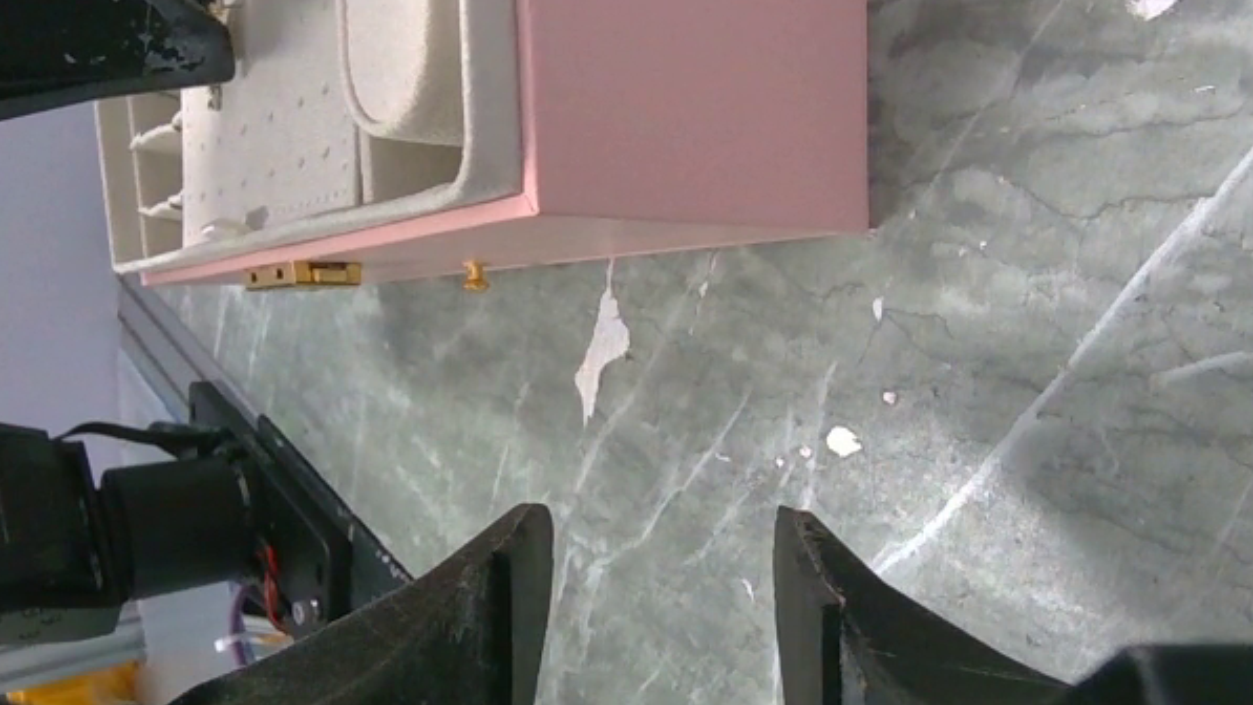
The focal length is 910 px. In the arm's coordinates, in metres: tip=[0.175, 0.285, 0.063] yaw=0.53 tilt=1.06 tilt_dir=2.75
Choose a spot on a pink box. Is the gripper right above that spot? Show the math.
Pink box: pixel (689, 19)
Spot straight below the gripper: (867, 491)
Error right in the picture ≈ 0.003 m
Error up in the picture ≈ 0.080 m
Picture right, in the arm's axes = (cos(yaw), sin(yaw)) = (cos(0.53), sin(0.53)) = (0.863, 0.506)
Picture up, in the arm's axes = (-sin(yaw), cos(yaw)) = (-0.506, 0.863)
Move = error right × picture right + error up × picture up = 0.003 × (0.863, 0.506) + 0.080 × (-0.506, 0.863) = (-0.038, 0.071) m
New position = tip + move = (0.175, 0.285) + (-0.038, 0.071) = (0.137, 0.356) m
Length of the move = √((-0.038)² + 0.071²) = 0.081 m
Lined up (within 0.02 m)? 0.081 ≥ 0.02, so no
